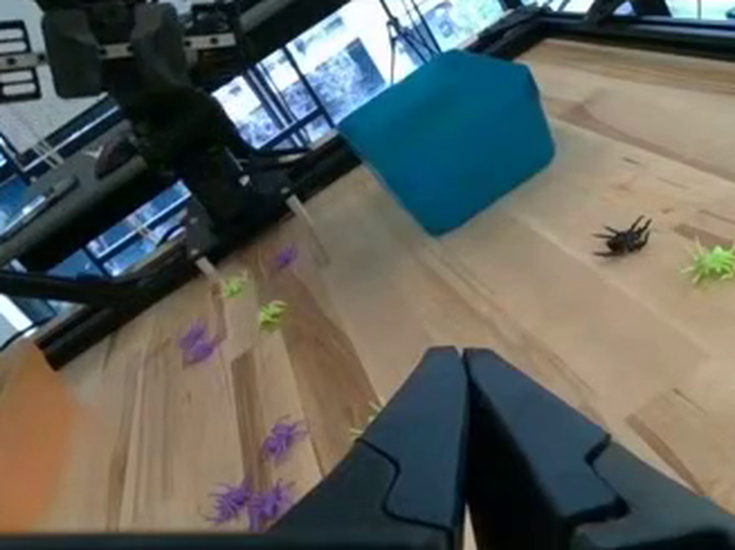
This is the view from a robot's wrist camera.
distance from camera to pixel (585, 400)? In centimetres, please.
31.7
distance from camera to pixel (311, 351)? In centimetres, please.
49.1
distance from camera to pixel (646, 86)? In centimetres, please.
52.2
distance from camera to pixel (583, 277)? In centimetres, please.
38.7
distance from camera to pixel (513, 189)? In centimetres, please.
51.2
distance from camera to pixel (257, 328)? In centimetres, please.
56.5
